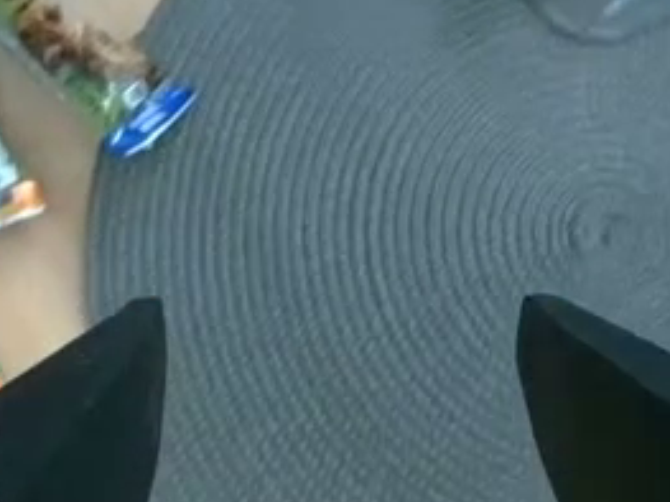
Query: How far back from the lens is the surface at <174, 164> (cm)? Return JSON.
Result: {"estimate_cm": 30.3}
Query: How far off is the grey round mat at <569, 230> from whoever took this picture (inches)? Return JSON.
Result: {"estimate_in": 11.9}
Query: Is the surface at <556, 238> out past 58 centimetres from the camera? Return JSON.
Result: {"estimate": false}
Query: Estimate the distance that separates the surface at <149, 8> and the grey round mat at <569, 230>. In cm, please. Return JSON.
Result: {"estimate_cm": 17.8}
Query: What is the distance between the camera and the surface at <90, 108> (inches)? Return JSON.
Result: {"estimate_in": 11.1}
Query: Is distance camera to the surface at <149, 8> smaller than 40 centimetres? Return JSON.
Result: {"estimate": true}
